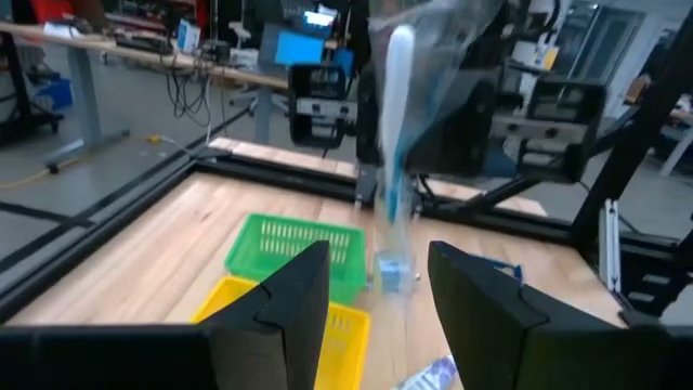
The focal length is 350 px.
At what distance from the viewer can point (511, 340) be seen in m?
0.06

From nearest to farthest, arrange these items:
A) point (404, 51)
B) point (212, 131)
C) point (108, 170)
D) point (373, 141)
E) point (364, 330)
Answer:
point (404, 51) → point (373, 141) → point (364, 330) → point (108, 170) → point (212, 131)

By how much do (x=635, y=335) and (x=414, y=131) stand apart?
0.403ft

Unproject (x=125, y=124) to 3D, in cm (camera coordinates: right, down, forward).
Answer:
(-188.1, -62.0, 291.3)

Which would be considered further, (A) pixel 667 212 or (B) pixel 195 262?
(A) pixel 667 212

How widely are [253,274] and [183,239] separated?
164 mm

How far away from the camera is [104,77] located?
3.83 metres

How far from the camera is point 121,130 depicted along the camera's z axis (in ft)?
9.13

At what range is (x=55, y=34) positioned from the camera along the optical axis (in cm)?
181.3

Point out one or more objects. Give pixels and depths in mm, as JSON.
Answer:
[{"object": "toothbrush", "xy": [395, 153], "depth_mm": 149}]

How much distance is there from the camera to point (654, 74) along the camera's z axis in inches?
20.24

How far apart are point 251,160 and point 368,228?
277mm

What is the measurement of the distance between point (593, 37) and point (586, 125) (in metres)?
4.88

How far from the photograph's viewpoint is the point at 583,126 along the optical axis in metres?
0.19

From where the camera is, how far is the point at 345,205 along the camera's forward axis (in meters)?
0.64

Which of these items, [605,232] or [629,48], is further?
[629,48]

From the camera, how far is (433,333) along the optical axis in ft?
1.34

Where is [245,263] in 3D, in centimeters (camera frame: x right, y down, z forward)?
(-12.7, 8.0, 42.7)
